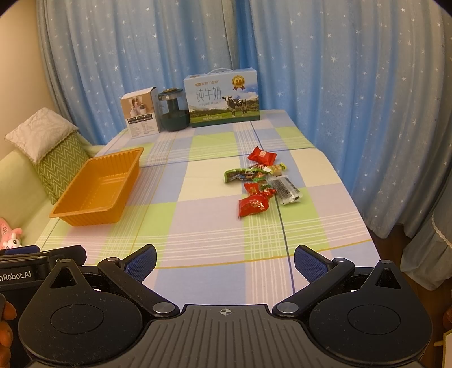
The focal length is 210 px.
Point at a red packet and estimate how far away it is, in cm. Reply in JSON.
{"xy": [264, 157], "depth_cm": 54.5}
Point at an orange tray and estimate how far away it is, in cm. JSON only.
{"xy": [95, 198], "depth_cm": 53.0}
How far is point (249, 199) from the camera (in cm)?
41.0
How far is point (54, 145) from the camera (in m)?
1.030
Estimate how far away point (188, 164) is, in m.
0.600
